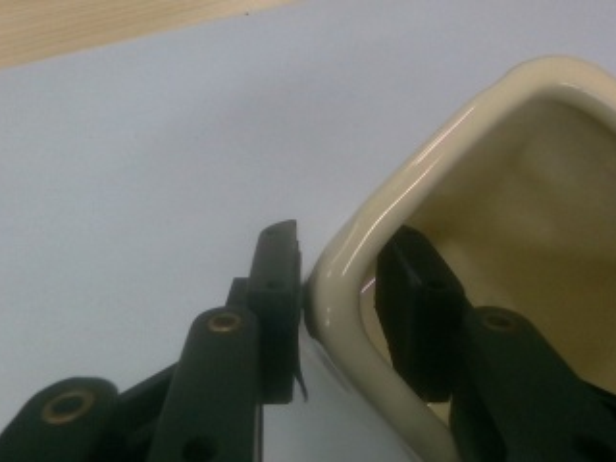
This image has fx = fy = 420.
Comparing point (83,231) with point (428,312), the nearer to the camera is point (428,312).
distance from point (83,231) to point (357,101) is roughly fourteen centimetres
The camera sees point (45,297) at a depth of sixteen centimetres.
